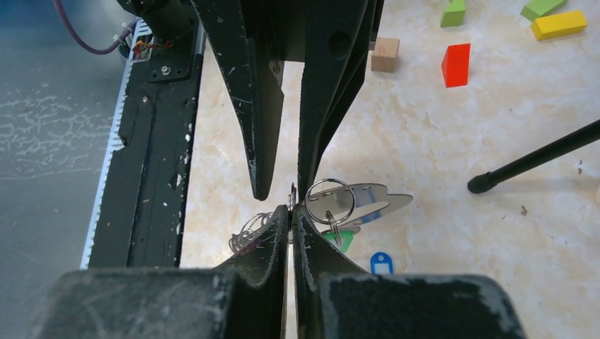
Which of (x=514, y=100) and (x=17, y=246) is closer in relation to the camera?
(x=514, y=100)

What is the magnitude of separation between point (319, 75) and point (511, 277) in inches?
11.93

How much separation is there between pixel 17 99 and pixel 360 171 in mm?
575

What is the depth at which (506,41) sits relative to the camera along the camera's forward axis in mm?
386

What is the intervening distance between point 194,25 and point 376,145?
0.349 m

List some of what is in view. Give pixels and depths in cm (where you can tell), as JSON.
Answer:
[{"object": "metal keyring", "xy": [291, 200]}, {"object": "larger split ring", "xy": [330, 201]}, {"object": "green tag", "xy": [345, 239]}, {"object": "shiny flat metal plate", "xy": [375, 200]}, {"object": "blue tag", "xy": [381, 263], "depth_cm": 31.9}]

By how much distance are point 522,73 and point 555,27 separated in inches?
2.71

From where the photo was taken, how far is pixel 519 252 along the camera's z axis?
0.301 meters

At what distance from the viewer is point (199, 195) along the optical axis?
388 millimetres

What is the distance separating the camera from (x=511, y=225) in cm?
31.0

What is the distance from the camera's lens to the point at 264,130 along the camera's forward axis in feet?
0.450

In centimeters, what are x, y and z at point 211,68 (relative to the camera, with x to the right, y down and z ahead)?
(-13.3, -15.6, 46.0)

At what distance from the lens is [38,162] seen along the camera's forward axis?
1.471ft

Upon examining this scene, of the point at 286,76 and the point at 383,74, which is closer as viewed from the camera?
the point at 383,74

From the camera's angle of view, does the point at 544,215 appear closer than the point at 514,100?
Yes

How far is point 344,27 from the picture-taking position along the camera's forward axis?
99mm

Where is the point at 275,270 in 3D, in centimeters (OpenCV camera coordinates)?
(-0.6, 2.5, 7.6)

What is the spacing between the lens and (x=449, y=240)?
317 millimetres
